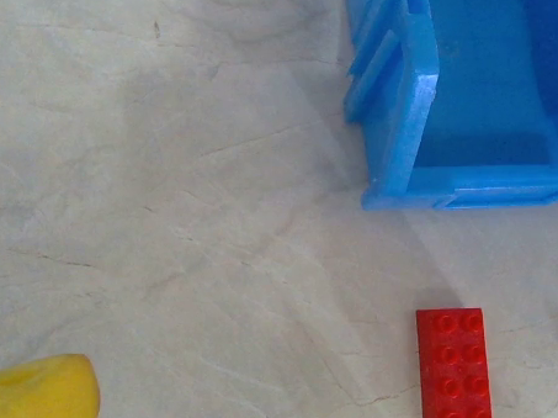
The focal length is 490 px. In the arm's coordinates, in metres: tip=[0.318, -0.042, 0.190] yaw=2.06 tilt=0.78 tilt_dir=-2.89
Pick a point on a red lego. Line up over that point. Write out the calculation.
Red lego: at (452, 344)
Going straight down, the gripper lands at: (262, 359)
Offset right in the image ≈ 0.098 m
Offset up in the image ≈ 0.006 m
Image right, in the arm's axes = (cos(yaw), sin(yaw)) = (cos(2.06), sin(2.06)) = (-0.470, 0.883)
Image up, in the arm's axes = (-sin(yaw), cos(yaw)) = (-0.883, -0.470)
Move = offset right · image right + offset up · image up = 0.098 · (-0.470, 0.883) + 0.006 · (-0.883, -0.470) = (-0.051, 0.084) m
Target = tip + move = (0.318, -0.042) + (-0.051, 0.084) = (0.267, 0.042) m
Length of the move = √((-0.051)² + 0.084²) = 0.098 m
Already lined up (within 0.02 m)? 0.098 ≥ 0.02, so no
